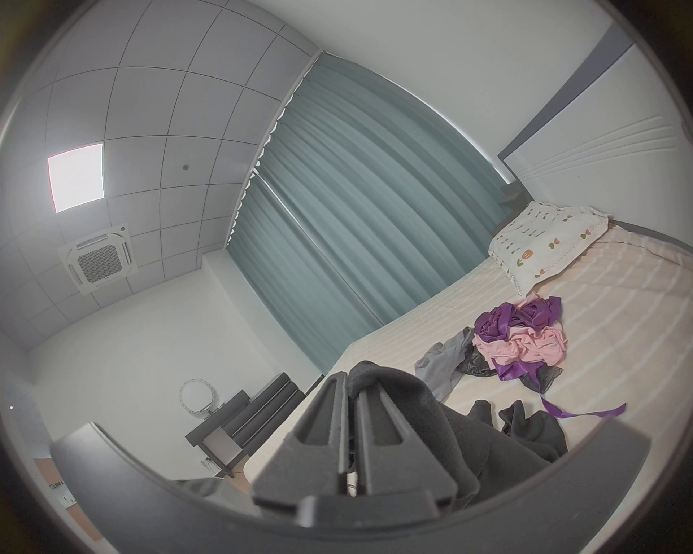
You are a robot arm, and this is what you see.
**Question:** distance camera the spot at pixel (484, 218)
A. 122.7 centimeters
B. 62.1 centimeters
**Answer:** A

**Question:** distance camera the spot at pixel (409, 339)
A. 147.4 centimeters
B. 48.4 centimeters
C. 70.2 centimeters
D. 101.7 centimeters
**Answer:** D

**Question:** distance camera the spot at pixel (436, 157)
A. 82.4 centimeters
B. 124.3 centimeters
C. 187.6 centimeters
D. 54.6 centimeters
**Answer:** B

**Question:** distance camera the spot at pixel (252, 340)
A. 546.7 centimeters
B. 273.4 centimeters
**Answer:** B

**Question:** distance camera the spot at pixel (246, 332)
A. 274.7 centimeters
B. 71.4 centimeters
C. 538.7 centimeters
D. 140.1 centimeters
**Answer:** A

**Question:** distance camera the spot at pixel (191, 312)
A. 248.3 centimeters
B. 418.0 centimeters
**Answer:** A

